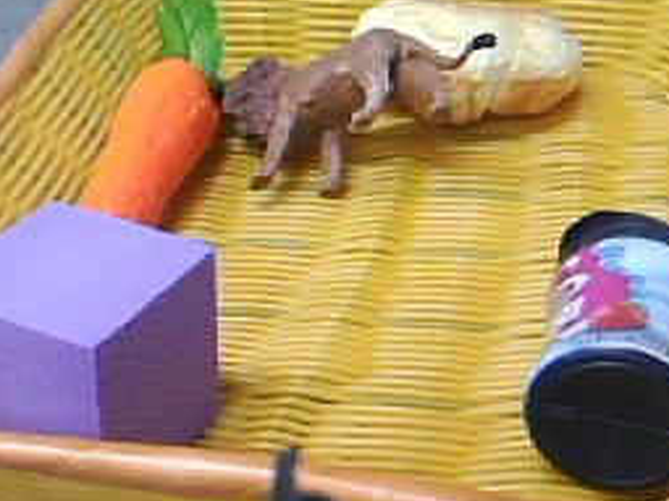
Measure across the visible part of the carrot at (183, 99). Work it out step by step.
True size ≈ 3.7 cm
Edges: (132, 82), (219, 111)
Size in pixels = √((219 - 132)² + (111 - 82)²) = 92 px
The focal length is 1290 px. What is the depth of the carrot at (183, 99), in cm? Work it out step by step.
Distance from the camera = focal length × true size / size in pixels = 1290 × 3.7 / 92 = 51.9 cm
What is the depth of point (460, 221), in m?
0.49
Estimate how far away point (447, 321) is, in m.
0.44
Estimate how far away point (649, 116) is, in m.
0.55
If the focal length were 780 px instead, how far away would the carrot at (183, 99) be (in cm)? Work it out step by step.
Distance from the camera = focal length × true size / size in pixels = 780 × 3.7 / 92 = 31.4 cm
